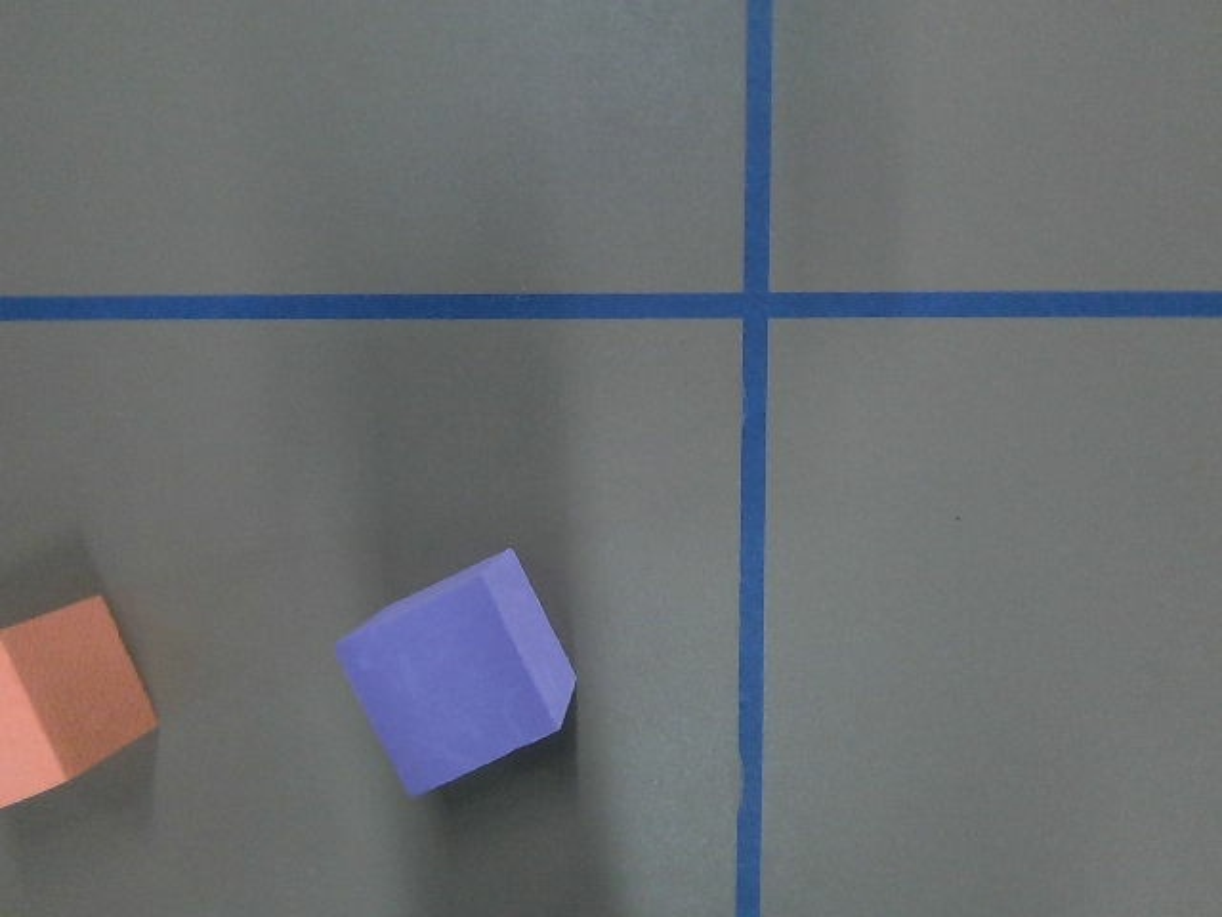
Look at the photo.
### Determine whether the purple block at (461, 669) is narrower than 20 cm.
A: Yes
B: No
A

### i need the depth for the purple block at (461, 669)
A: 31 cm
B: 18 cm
A

